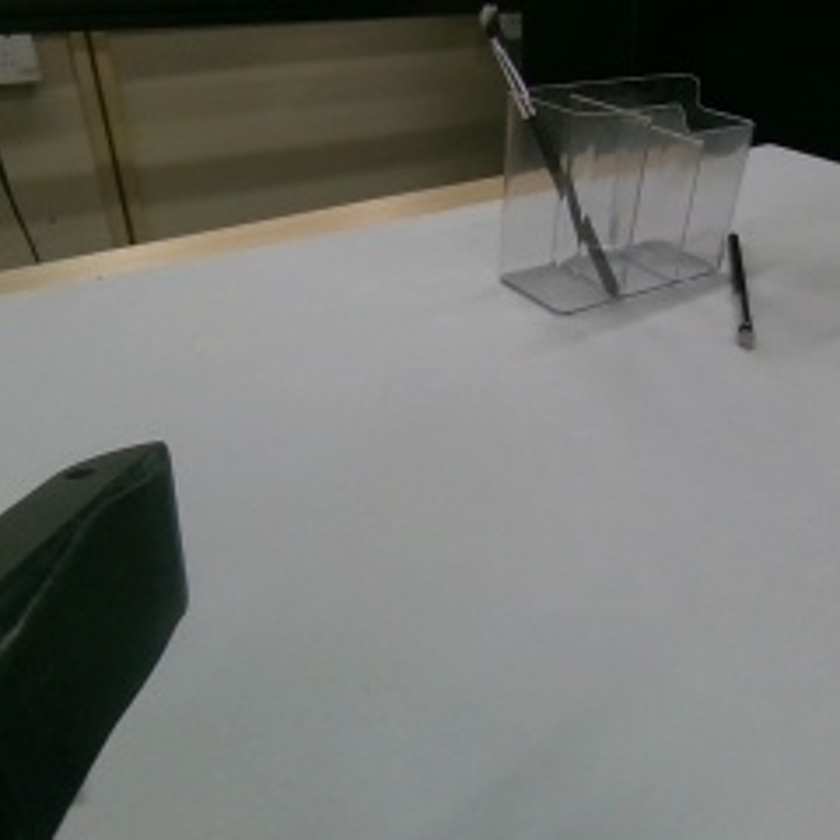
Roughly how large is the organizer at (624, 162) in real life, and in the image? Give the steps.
Physical span ≈ 12.1 cm
Edge pixels: (626, 78), (626, 295)
Span in the image = 295 − 78 = 217 px
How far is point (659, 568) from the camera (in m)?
0.244
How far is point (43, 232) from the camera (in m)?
1.350
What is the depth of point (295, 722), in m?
0.193
